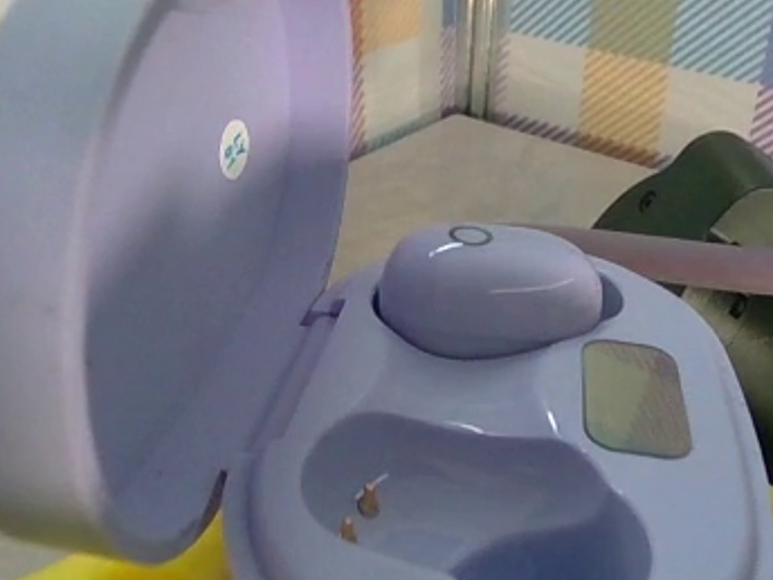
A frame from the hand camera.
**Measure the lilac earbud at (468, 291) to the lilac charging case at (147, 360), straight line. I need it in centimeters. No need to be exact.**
3 cm

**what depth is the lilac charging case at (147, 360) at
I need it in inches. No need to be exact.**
3 in

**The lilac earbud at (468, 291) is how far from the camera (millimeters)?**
79 mm

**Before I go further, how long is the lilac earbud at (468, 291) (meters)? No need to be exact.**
0.02 m

